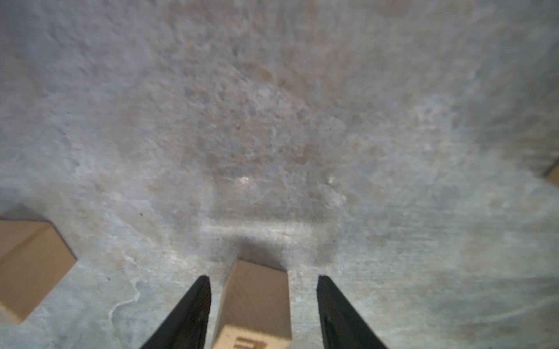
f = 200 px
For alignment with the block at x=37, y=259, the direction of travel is left.
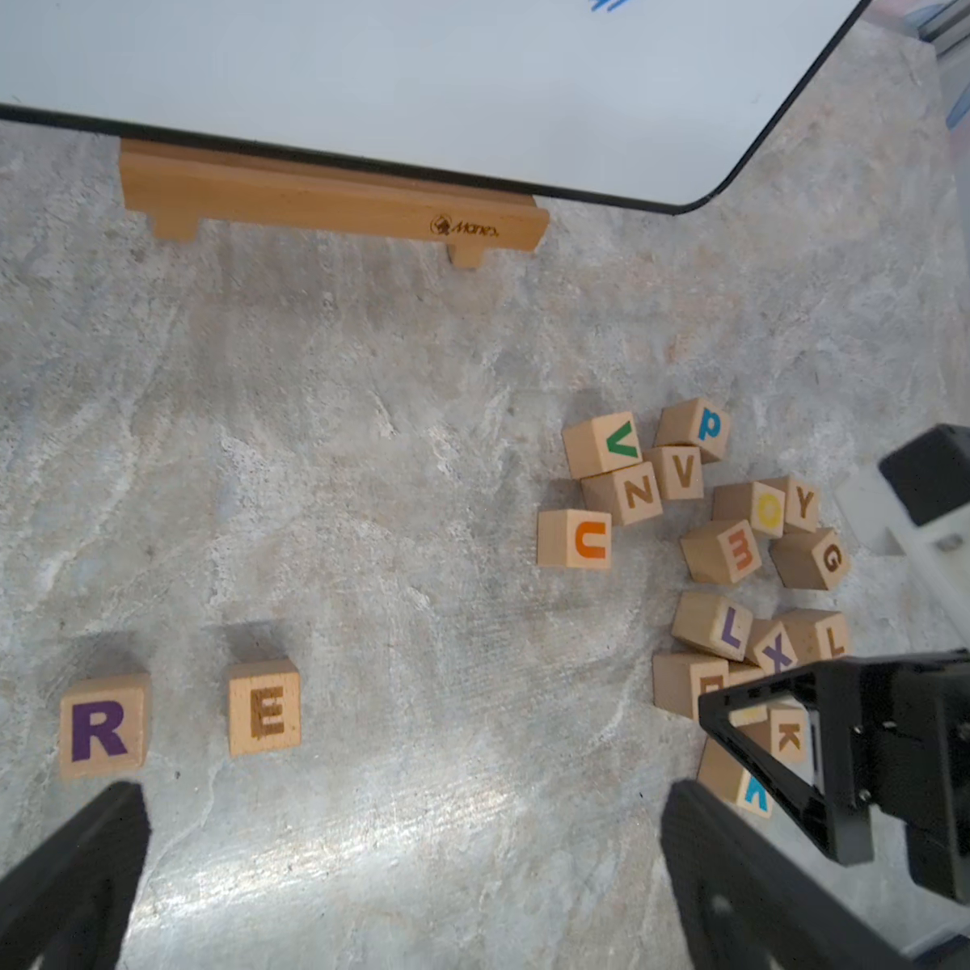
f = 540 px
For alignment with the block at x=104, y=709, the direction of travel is left.
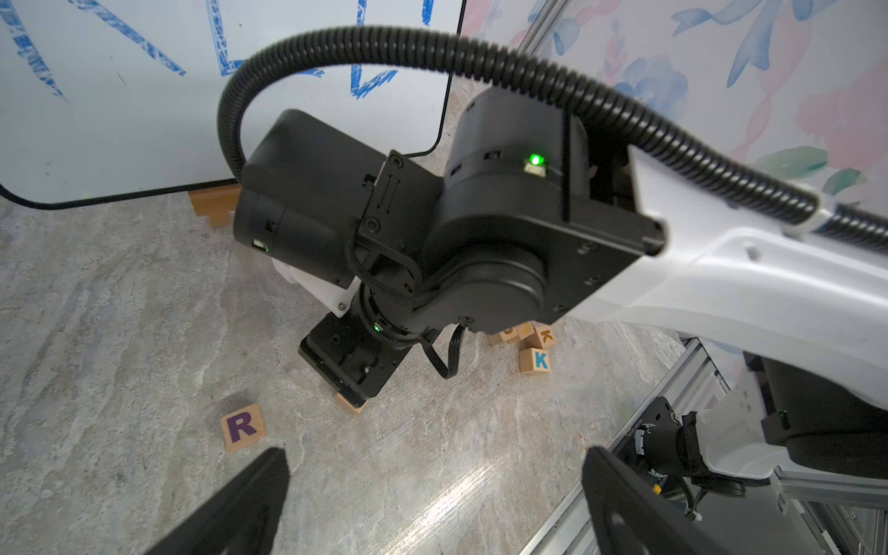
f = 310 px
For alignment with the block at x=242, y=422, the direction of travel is left.
